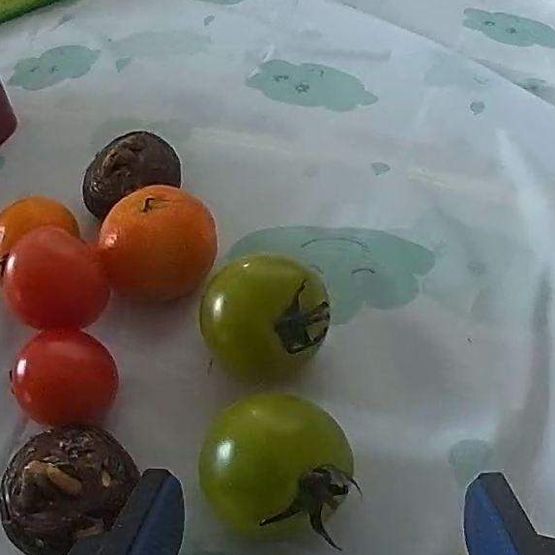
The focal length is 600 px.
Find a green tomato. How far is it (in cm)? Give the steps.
Pixel: (261, 306)
Edges: (199, 317), (329, 317)
Apparent span = 329 - 199 = 130 px
Actual span ≈ 3.6 cm
Depth = focal length · actual span / apparent span = 600 · 3.6 / 130 = 16.6 cm
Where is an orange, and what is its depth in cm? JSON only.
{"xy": [160, 233], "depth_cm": 17.9}
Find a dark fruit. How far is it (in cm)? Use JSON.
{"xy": [132, 162], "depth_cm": 20.9}
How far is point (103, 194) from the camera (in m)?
0.209
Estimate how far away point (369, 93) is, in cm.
26.8
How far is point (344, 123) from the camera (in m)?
0.254
